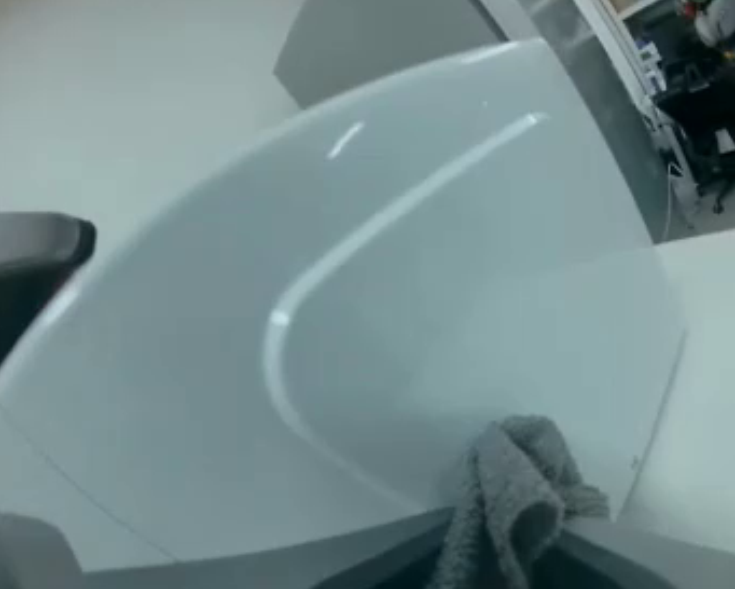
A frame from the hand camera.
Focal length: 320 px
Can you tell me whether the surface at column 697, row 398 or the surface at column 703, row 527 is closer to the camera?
the surface at column 703, row 527
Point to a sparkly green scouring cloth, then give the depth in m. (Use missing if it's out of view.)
missing
